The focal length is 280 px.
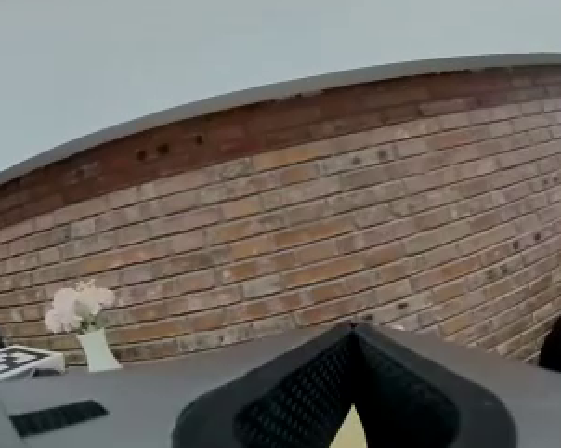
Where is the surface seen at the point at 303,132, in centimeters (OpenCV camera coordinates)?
(6.4, -27.6, 82.9)

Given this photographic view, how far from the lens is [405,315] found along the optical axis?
803 millimetres

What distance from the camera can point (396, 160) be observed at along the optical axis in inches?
31.51

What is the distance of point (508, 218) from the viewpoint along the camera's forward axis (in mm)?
760

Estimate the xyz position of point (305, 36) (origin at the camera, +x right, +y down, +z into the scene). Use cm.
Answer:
(4.8, -52.4, 68.9)

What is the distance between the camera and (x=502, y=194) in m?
0.761

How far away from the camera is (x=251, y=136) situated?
0.845 m

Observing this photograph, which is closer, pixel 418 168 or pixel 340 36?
pixel 340 36

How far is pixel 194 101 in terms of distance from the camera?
2.378 feet

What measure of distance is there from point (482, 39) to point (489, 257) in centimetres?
73.9

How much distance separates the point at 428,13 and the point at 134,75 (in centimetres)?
91.3

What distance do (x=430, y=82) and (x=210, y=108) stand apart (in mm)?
717

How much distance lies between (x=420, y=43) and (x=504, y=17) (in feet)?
1.305

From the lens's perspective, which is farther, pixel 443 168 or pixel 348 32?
pixel 443 168

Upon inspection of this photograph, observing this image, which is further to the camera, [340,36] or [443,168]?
[443,168]

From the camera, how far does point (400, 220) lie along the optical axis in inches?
31.56

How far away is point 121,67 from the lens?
0.751 metres

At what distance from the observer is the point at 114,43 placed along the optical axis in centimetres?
75.5

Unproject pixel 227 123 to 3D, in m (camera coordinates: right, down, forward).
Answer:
(-0.172, -0.304, 0.852)

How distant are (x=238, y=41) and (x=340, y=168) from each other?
0.475 m

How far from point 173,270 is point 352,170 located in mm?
621
